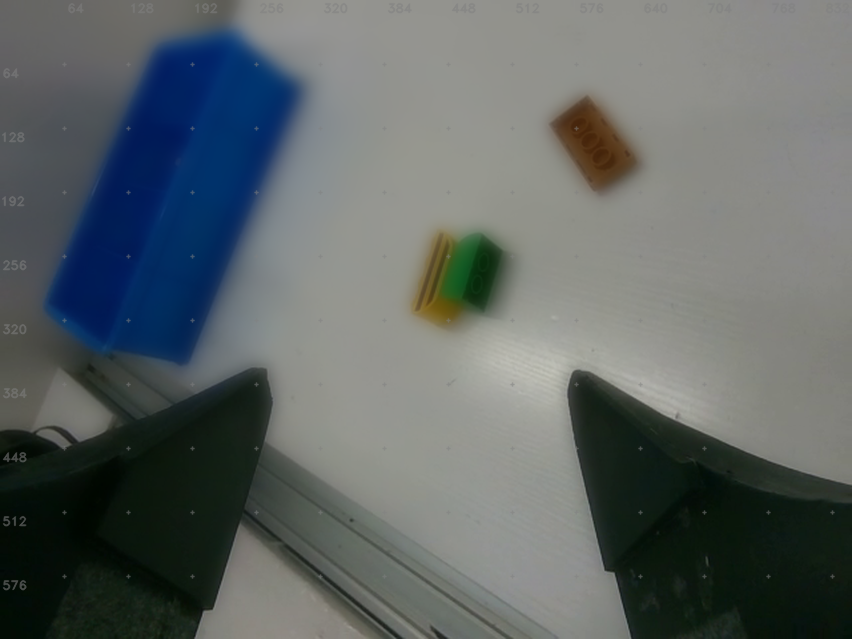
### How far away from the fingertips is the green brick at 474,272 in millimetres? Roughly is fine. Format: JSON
{"estimate_mm": 207}

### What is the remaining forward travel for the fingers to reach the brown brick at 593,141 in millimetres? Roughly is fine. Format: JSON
{"estimate_mm": 229}

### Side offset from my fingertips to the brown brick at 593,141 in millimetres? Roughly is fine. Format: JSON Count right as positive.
{"right_mm": 107}

